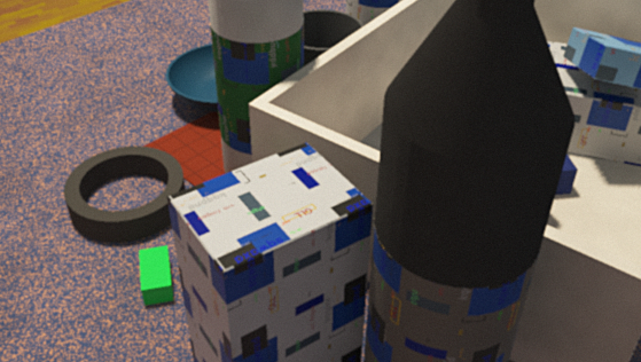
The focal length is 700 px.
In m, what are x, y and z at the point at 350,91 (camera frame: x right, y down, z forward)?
(0.027, -0.081, 0.629)

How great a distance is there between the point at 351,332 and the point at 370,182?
10.7 cm

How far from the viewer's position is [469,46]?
28.9cm

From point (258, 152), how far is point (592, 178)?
1.028 ft

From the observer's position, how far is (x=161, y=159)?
0.630 m

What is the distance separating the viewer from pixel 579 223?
600 mm

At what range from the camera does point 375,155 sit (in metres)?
0.480

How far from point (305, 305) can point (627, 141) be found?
400 millimetres

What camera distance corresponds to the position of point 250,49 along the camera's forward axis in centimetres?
54.1

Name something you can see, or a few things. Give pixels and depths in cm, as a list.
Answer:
- bottle (463, 193): 30.8 cm
- box (622, 61): 58.1 cm
- block (155, 275): 53.3 cm

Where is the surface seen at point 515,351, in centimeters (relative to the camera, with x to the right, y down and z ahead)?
(13.4, 11.7, 49.1)

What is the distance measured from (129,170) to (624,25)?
0.518 metres

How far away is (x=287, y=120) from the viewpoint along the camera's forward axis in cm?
51.0

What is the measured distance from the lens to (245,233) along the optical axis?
1.177ft

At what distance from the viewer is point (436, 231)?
32.8 cm

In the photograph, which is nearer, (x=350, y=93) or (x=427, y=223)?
(x=427, y=223)
